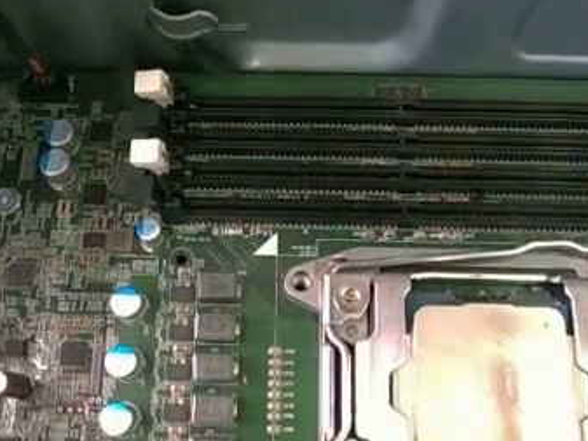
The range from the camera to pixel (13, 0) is 17.0 centimetres.
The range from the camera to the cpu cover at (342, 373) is 17.1 centimetres.
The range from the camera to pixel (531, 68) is 20.2 centimetres.
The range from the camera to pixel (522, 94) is 20.1 centimetres.
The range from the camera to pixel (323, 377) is 17.2 centimetres.
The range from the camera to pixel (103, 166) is 19.2 centimetres.
